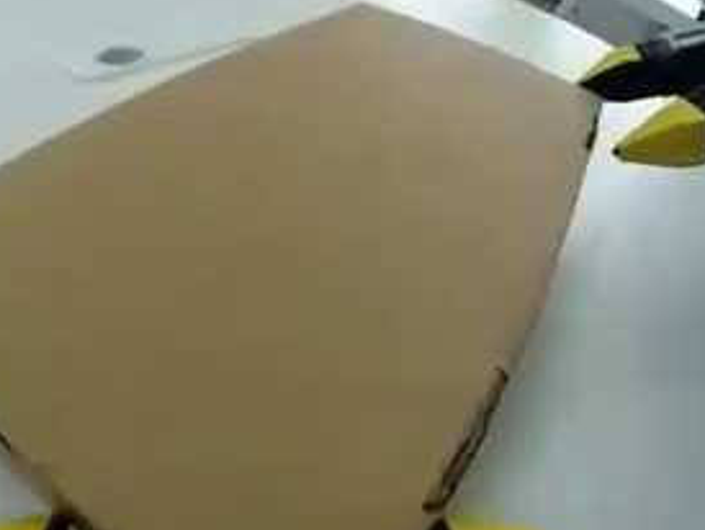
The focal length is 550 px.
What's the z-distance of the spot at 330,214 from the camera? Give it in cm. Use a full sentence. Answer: The distance from the camera to the spot at 330,214 is 14.8 centimeters.
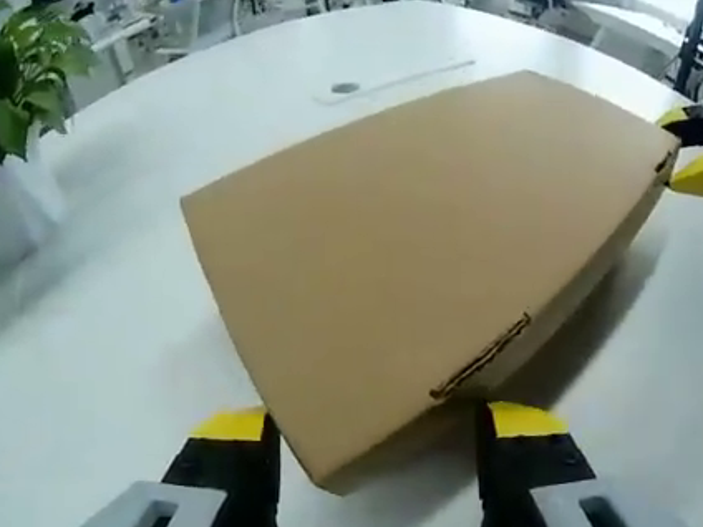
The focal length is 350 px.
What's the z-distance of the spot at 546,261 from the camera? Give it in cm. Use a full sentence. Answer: The distance from the camera to the spot at 546,261 is 11.6 centimeters.
